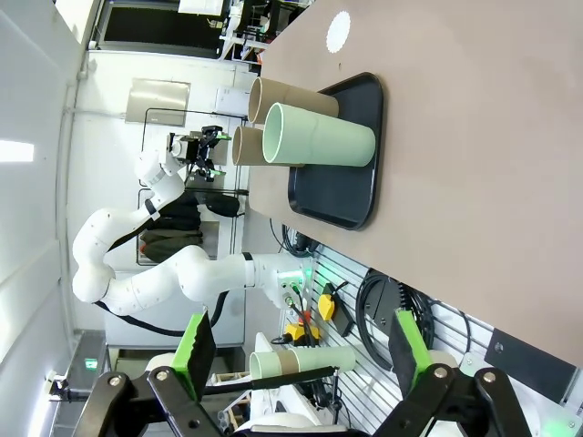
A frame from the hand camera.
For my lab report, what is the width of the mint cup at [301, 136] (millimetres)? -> 74 mm
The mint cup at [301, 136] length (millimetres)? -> 173 mm
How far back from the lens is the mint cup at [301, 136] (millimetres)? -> 434 mm
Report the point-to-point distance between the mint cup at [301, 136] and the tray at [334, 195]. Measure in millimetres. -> 199 mm
